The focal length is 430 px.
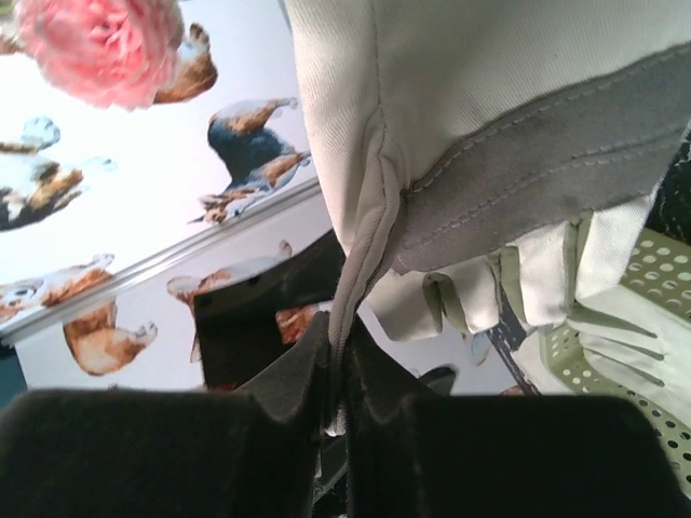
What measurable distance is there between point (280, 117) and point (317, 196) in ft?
0.99

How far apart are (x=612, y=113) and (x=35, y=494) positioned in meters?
0.19

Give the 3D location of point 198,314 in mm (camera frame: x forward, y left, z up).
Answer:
(255, 89, -31)

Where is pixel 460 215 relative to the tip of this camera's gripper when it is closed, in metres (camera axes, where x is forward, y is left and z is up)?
(0.025, -0.049, 0.039)

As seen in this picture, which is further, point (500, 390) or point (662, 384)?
point (500, 390)

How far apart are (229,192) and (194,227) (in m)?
0.12

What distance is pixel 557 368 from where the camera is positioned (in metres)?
0.52

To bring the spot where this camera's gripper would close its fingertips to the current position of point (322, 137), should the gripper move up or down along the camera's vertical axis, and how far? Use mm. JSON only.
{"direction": "up", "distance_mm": 55}

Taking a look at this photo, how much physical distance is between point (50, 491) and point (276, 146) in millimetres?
860

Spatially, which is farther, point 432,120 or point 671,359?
point 671,359

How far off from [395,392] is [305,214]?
979mm

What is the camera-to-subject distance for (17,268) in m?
0.78

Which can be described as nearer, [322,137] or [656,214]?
[322,137]

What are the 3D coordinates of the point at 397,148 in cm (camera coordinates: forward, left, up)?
(13.6, -1.7, 3.7)

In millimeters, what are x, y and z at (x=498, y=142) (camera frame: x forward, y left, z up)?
(160, -57, 46)

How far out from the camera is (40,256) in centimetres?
78.1

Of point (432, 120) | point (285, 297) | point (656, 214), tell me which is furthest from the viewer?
point (656, 214)

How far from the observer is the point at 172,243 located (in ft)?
3.17

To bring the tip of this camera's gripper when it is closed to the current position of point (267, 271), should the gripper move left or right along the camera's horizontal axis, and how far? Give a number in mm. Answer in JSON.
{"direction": "left", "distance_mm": 46}

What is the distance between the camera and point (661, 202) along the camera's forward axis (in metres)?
0.36

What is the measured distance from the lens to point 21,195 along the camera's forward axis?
25.15 inches

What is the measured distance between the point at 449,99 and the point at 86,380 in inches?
40.76

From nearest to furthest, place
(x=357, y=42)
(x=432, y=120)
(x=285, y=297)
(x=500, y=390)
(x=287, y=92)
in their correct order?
(x=357, y=42), (x=432, y=120), (x=285, y=297), (x=287, y=92), (x=500, y=390)

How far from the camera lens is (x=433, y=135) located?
15.4cm

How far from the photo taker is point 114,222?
2.638 feet

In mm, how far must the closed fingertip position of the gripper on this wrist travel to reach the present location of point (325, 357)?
48

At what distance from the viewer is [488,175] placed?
16.7 cm
